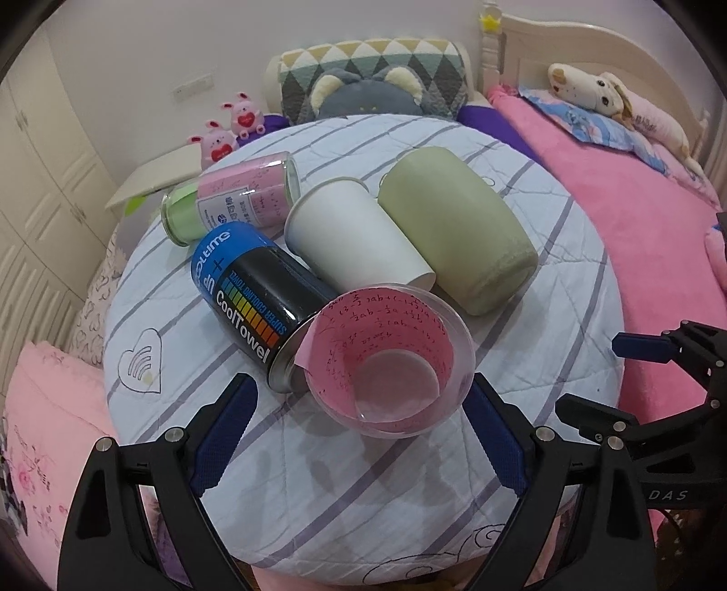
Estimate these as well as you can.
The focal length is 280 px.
Relative to the camera, the grey plush near x=364, y=91 sits at a depth of sixty-eight centimetres.
In this image, the depth of the green cup near x=455, y=227 is roughly fifteen centimetres.
The distance from the camera to the black-and-blue CoolTowel can near x=255, y=296 comes out to fourteen centimetres.
The striped round cushion near x=318, y=478 has a depth from the camera of fourteen centimetres.
From the viewpoint of this photo, the white paper cup near x=355, y=232 is sixteen centimetres away.
The distance from the camera to the pink-and-green jar near x=232, y=200 is twenty-one centimetres.
The distance from the camera to point x=507, y=94 comes out to seventy-seven centimetres.
The extra depth of point x=234, y=175 over point x=290, y=341 is eight centimetres.
